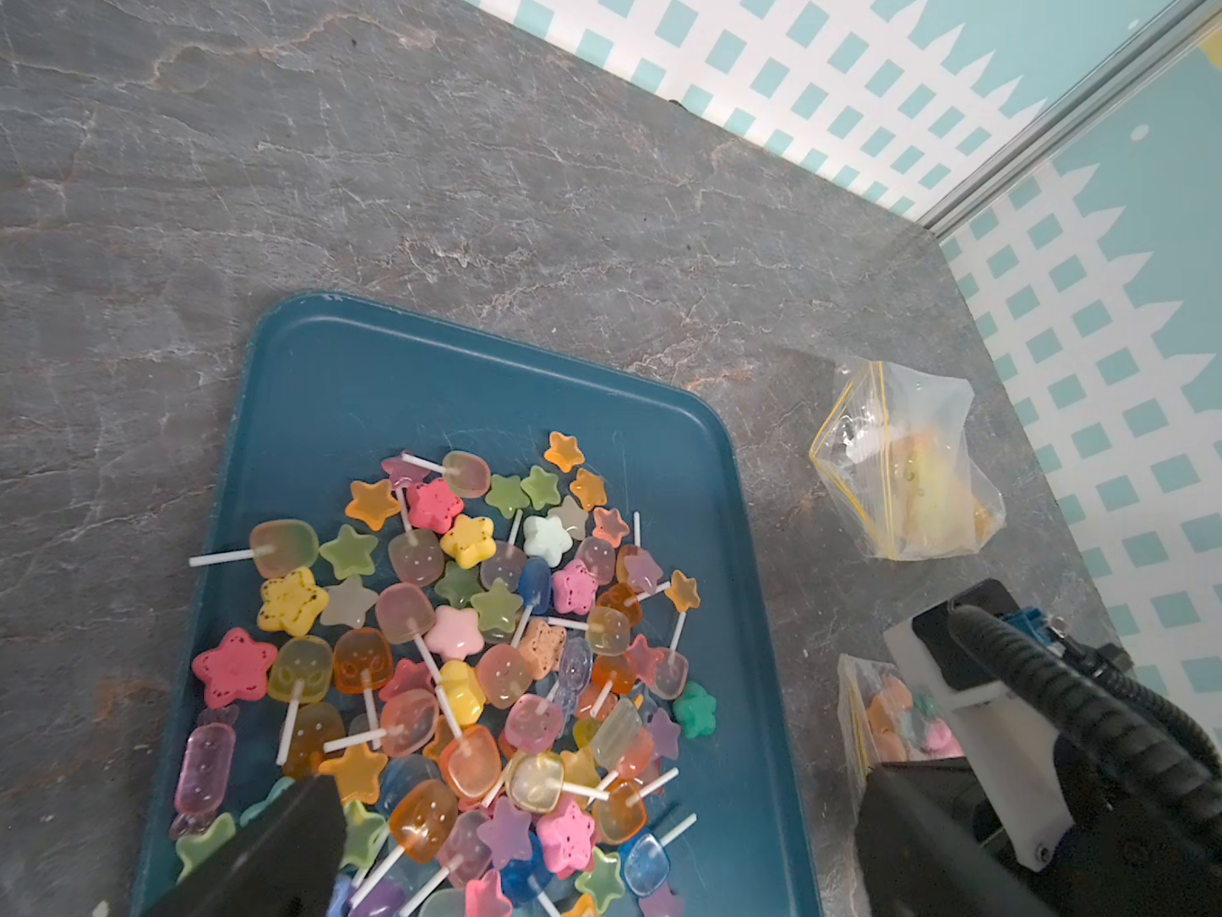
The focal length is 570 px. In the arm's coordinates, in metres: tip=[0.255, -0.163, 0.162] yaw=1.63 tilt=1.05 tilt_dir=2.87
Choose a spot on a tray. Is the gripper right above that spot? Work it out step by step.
Tray: at (336, 384)
Going straight down, the gripper lands at: (404, 810)
Gap right in the image ≈ -0.053 m
Gap up in the image ≈ 0.159 m
Image right, in the arm's axes = (cos(yaw), sin(yaw)) = (cos(1.63), sin(1.63)) = (-0.059, 0.998)
Image up, in the arm's axes = (-sin(yaw), cos(yaw)) = (-0.998, -0.059)
Move = gap right × image right + gap up × image up = -0.053 × (-0.059, 0.998) + 0.159 × (-0.998, -0.059) = (-0.156, -0.062) m
Goal = tip + move = (0.255, -0.163) + (-0.156, -0.062) = (0.099, -0.225) m
Distance to move = √((-0.156)² + (-0.062)²) = 0.168 m
Lined up (within 0.02 m)? 0.168 ≥ 0.02, so no
